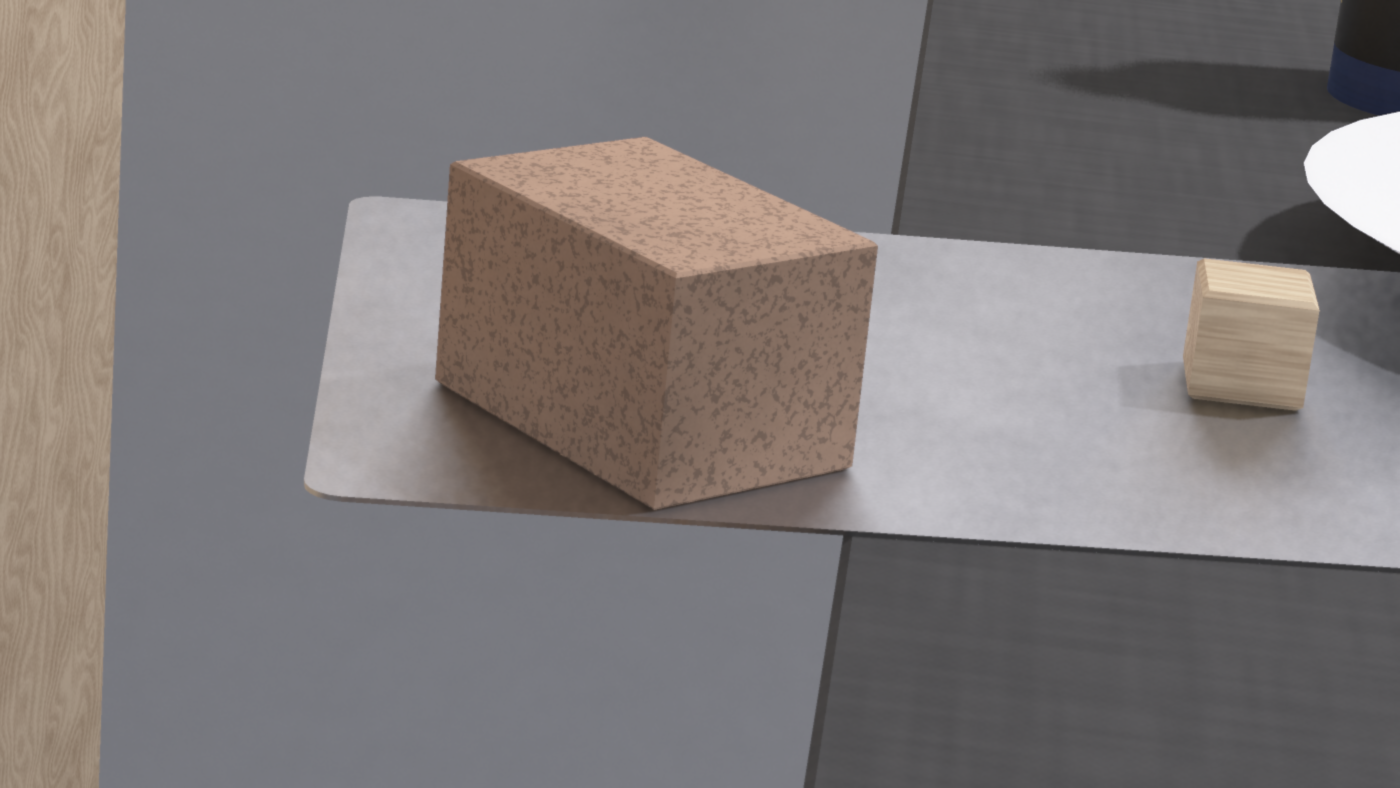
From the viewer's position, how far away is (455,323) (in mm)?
743

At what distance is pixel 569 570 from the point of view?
2.443 m

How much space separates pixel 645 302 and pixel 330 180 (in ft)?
8.524

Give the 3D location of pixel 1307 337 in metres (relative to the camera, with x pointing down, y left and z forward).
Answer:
(-0.013, -0.139, 0.780)

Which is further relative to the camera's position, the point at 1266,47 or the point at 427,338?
the point at 1266,47

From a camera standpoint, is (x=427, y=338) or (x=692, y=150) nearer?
(x=427, y=338)

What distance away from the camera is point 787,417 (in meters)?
0.710

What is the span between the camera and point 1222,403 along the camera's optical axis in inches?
31.01

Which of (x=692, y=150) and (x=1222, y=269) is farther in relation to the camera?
(x=692, y=150)

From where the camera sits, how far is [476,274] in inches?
28.86

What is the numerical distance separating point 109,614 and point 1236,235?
59.08 inches

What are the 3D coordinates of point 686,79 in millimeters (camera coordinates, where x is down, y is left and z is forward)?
(-344, 15, 3715)

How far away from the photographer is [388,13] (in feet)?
12.666

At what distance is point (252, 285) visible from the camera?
295.3cm

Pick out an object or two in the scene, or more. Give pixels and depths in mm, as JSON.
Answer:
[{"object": "box", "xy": [654, 318], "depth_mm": 685}]

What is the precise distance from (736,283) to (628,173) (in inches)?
2.39

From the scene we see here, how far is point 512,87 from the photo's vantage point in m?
3.620

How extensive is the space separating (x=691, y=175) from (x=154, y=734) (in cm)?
146.7
